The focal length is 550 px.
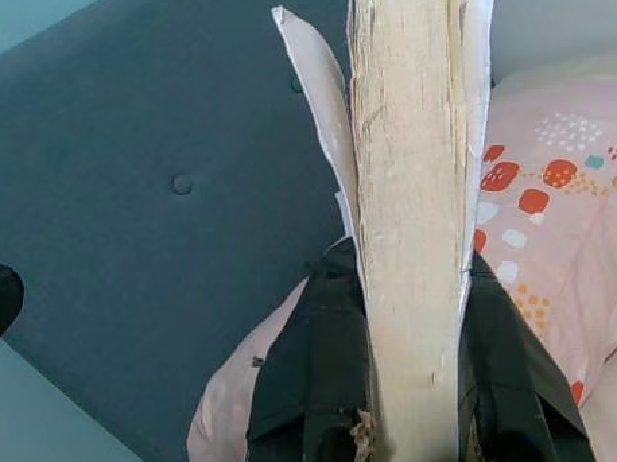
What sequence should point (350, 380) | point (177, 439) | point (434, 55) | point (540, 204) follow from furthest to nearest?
point (177, 439), point (540, 204), point (434, 55), point (350, 380)

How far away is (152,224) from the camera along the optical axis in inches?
24.23

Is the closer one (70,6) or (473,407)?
(473,407)

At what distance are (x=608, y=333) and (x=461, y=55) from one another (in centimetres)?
44.3

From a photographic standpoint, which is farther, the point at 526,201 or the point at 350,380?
the point at 526,201

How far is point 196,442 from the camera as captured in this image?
653 mm

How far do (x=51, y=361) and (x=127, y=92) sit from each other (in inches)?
11.16

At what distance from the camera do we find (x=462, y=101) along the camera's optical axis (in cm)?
8.9

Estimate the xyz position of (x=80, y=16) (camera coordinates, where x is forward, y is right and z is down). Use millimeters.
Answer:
(562, -234, -220)

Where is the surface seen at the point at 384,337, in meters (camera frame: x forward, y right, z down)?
(0.078, 0.011, 0.015)

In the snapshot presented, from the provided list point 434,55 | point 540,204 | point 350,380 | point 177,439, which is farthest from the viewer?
point 177,439

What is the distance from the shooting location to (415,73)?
0.09m

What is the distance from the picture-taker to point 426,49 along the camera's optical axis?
9.4 cm

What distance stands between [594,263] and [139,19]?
521 mm

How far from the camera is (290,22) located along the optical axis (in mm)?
105

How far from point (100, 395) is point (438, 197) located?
590 mm

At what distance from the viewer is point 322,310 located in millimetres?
78

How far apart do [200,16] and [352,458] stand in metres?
0.66

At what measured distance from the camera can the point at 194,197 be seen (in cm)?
64.5

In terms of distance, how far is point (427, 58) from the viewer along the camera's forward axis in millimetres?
93

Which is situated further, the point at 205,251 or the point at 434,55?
the point at 205,251

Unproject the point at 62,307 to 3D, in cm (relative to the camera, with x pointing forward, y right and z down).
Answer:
(56.1, -24.2, 7.5)

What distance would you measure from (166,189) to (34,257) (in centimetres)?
15.0
